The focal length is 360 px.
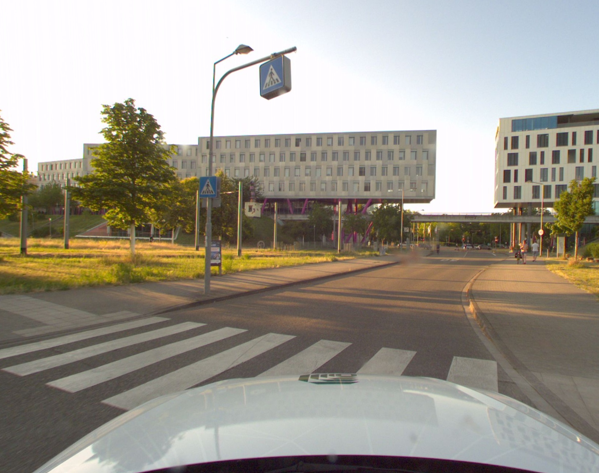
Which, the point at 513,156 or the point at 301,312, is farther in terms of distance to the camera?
the point at 513,156

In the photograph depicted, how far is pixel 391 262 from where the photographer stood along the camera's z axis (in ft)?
87.7

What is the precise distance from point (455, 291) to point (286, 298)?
5.31 meters

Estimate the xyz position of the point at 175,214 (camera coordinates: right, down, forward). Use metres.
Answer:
(-15.97, -2.80, 47.73)

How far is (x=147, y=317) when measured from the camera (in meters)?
7.27

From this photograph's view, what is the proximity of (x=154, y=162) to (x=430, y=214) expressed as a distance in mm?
59679

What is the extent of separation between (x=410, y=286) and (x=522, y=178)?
73532 mm

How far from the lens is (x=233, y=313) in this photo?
7.59 metres

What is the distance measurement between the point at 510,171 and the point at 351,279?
239ft

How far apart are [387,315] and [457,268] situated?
1506cm

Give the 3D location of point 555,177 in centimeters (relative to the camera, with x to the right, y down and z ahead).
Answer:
(5157, -1175, 6821)

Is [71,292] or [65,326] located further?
[71,292]

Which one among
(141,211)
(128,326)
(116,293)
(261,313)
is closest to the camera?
(128,326)

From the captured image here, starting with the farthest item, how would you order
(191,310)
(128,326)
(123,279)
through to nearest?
(123,279) > (191,310) > (128,326)

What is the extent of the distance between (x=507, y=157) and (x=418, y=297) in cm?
7652

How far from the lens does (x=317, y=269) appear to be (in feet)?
58.8

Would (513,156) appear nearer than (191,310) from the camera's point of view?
No

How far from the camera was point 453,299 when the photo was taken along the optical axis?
354 inches

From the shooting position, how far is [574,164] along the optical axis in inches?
2629

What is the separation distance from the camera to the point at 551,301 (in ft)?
26.5

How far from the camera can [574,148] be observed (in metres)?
66.9

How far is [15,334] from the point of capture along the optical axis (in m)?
6.11

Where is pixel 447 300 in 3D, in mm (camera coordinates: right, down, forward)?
(3887, 1651, 9059)
